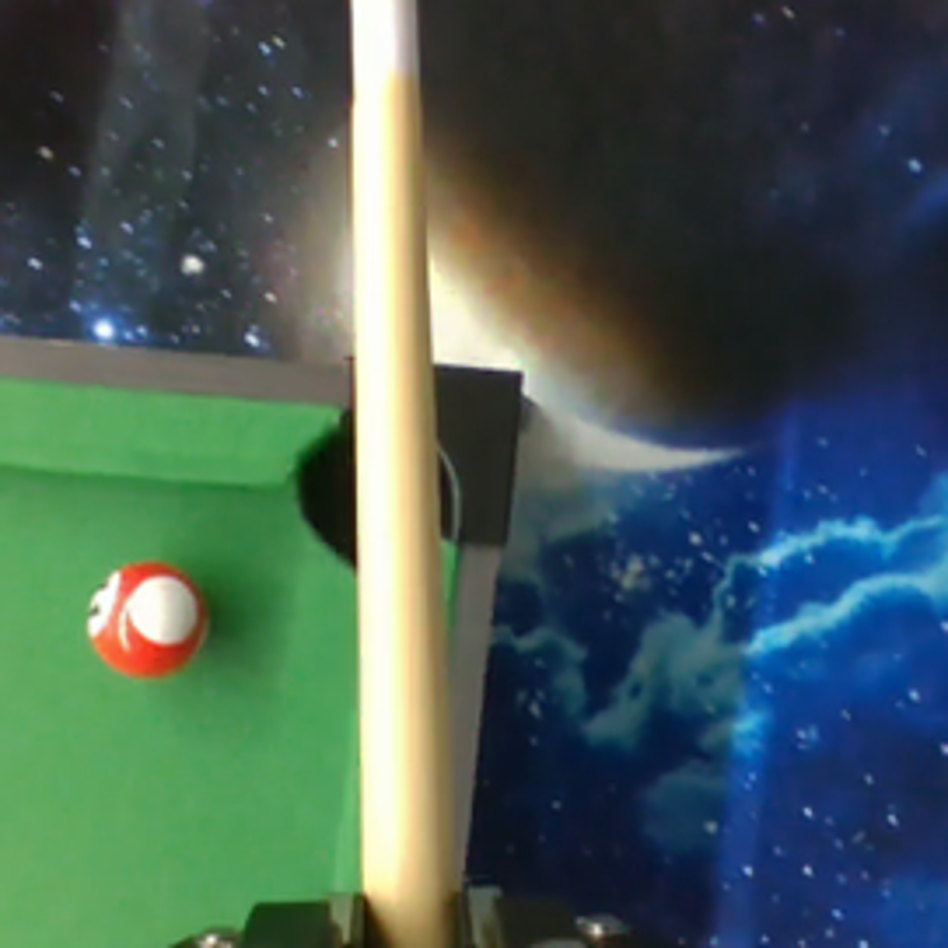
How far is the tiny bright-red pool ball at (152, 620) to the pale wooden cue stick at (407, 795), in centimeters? 17.6
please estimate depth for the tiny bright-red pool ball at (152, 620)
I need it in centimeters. 33.4
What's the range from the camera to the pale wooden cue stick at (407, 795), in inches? 6.6
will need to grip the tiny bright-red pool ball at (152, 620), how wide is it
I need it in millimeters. 25
